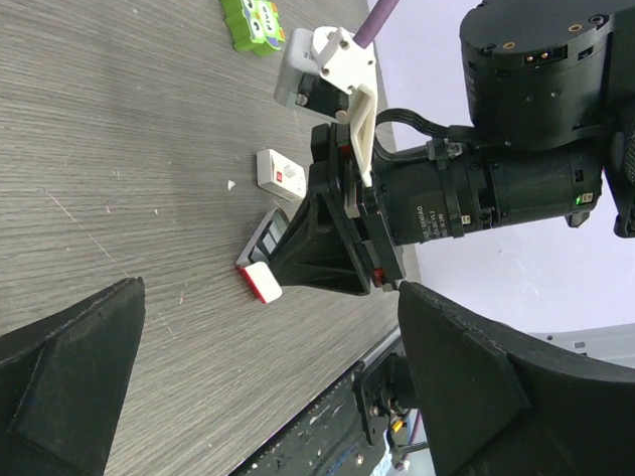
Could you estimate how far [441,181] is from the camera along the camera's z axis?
23.8cm

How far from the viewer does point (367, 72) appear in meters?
0.194

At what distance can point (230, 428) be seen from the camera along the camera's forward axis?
11.07 inches

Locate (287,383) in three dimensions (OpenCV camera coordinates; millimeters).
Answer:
(-25, 118, 350)

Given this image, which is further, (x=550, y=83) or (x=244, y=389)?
(x=244, y=389)

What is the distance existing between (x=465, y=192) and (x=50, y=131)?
213 millimetres

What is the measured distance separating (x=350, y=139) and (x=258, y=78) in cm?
18.9

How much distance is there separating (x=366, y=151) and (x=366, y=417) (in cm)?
32.9

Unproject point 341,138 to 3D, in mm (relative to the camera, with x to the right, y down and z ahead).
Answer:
(13, -56, 247)

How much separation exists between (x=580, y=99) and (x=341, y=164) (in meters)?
0.109

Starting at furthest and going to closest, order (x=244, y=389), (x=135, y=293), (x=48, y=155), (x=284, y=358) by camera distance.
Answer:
1. (x=284, y=358)
2. (x=244, y=389)
3. (x=48, y=155)
4. (x=135, y=293)

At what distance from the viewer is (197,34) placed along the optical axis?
322 millimetres

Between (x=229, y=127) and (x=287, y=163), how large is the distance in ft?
0.204

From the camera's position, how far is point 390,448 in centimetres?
51.4

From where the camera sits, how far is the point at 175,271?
0.858 ft

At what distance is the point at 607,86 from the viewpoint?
0.190 metres

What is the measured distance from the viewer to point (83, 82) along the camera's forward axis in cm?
22.3

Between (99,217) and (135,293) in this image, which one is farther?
(99,217)

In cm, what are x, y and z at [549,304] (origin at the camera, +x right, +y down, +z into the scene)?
(37.9, 10.9, 74.6)

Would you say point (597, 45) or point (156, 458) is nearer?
point (597, 45)

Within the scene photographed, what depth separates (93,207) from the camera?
216 mm

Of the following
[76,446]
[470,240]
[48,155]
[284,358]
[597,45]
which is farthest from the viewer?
[470,240]

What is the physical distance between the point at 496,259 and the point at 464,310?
2.327 ft
